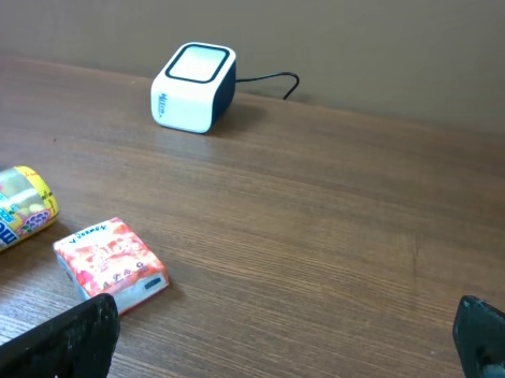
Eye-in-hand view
In the left-right direction, how far is the can seen at (2,206) from the fingers?
22.0 centimetres left
Estimate how much forward motion is left before the fingertips draw even with the can seen at (2,206).
~16.1 centimetres
